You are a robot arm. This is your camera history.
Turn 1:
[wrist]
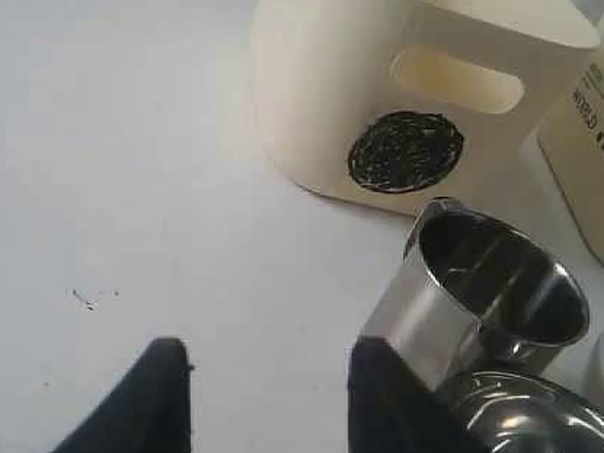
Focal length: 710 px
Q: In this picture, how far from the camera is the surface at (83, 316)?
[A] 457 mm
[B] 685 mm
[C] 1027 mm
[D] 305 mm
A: D
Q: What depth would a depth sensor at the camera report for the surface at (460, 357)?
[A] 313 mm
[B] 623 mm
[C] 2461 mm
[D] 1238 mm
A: A
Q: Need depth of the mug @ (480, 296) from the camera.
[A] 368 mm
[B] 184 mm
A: A
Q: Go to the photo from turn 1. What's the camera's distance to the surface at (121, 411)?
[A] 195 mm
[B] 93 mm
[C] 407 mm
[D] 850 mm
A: B
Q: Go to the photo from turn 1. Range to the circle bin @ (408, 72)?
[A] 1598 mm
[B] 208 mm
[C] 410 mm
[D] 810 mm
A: C
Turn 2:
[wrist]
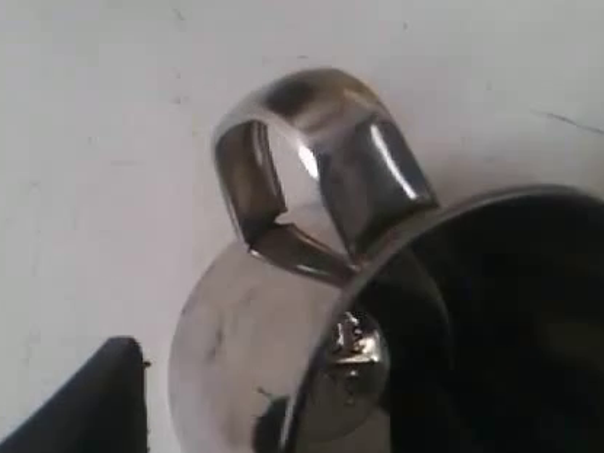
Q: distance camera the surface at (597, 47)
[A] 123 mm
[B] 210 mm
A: B
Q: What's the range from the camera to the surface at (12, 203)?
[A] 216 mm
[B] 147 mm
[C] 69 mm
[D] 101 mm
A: B
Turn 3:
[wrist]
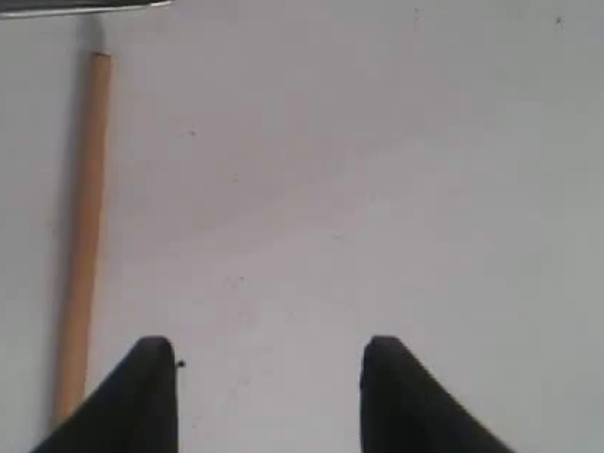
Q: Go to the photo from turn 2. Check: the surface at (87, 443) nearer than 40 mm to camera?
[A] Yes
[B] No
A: B
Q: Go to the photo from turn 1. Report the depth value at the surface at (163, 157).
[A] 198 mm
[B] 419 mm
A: B
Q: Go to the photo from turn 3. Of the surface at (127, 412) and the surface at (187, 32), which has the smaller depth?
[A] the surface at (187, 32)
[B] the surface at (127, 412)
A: B
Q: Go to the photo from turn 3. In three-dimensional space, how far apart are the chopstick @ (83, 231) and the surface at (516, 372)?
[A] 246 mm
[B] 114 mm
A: B
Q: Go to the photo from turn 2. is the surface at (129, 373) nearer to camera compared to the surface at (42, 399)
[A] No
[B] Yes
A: B
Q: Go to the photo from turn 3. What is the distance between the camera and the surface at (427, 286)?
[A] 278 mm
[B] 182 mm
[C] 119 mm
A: B
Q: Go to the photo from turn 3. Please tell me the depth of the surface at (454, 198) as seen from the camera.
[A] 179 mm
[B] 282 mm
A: A
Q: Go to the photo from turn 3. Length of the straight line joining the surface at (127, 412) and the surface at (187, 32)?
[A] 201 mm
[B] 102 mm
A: B
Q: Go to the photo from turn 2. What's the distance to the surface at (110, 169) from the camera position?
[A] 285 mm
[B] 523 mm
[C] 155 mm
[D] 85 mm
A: C
